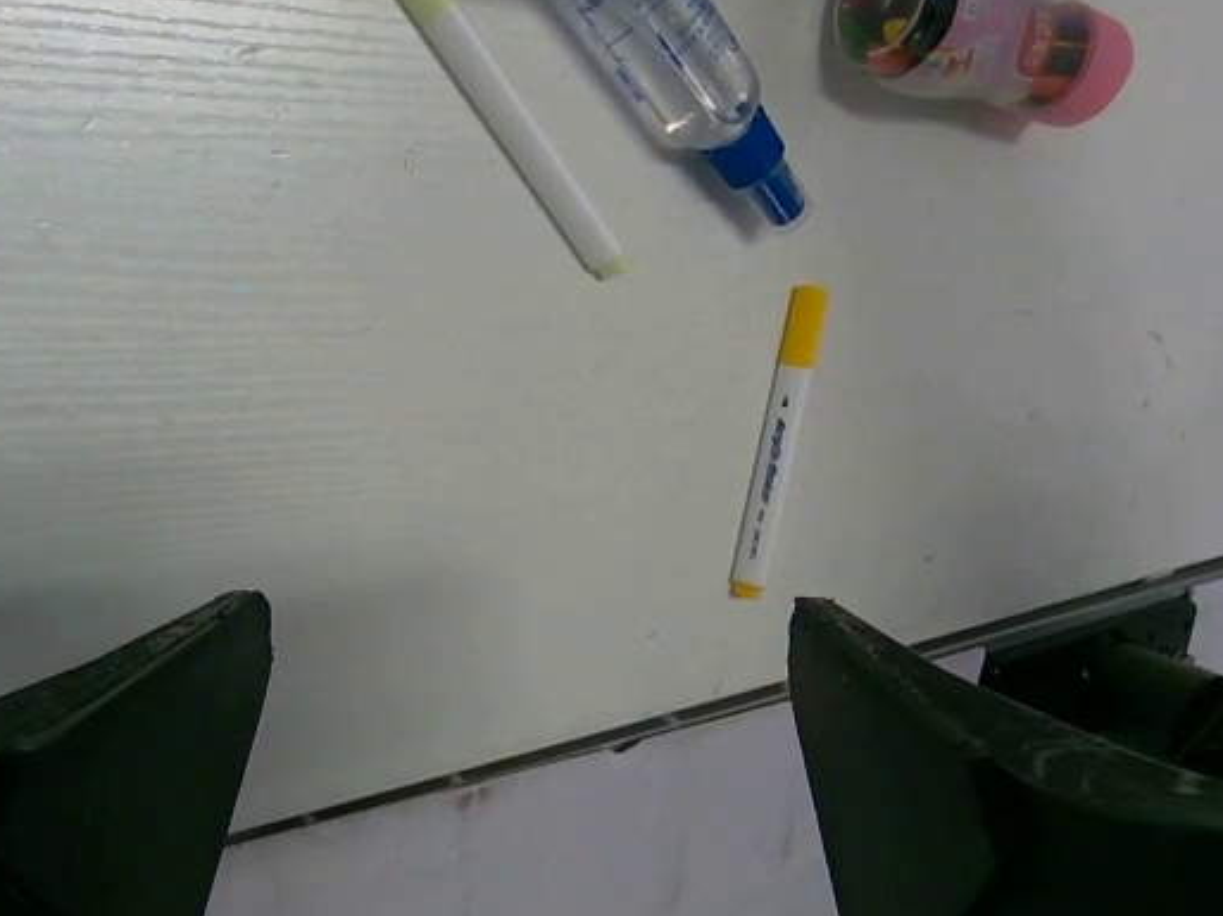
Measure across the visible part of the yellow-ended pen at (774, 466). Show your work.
Real span ≈ 12.2 cm
Opposite edges: (746, 597), (814, 286)
Span in the image = √((814 - 746)² + (597 - 286)²) = 318 px
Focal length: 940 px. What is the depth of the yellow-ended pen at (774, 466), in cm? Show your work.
Depth = focal length × real span / span in the image = 940 × 12.2 / 318 = 36.1 cm
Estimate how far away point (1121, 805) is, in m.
0.066
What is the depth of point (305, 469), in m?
0.273
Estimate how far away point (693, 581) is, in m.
0.363
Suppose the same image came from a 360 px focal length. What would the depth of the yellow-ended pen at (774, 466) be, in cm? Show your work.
Depth = focal length × real span / span in the image = 360 × 12.2 / 318 = 13.8 cm
